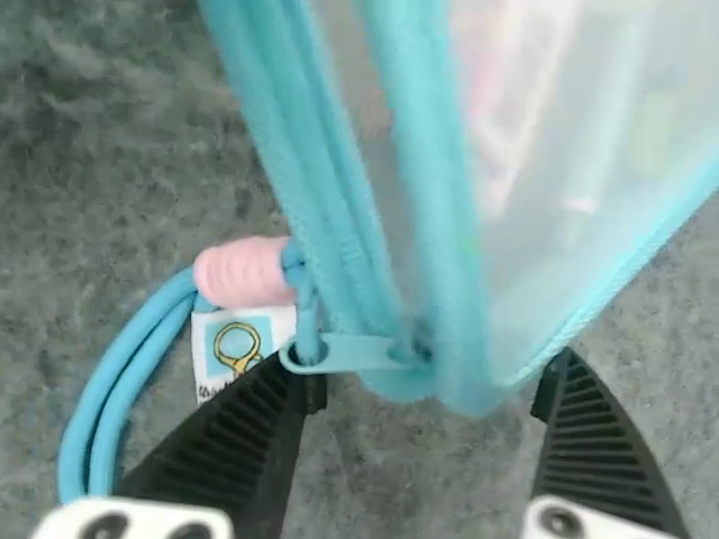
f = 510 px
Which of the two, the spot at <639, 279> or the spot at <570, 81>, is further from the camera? Depth comparison of the spot at <639, 279> and the spot at <570, 81>: the farther is the spot at <639, 279>.
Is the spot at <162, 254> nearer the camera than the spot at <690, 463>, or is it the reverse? Of the two, the spot at <162, 254> and the spot at <690, 463>, the one nearest the camera is the spot at <162, 254>.
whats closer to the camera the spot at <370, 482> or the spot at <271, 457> Measured from the camera, the closer of the spot at <370, 482> and the spot at <271, 457> is the spot at <271, 457>.
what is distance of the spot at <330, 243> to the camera The camera is separated from the spot at <330, 243> by 4.1 inches.
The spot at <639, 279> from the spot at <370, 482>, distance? Going straight from the spot at <639, 279> to the spot at <370, 482> covers 4.9 inches.
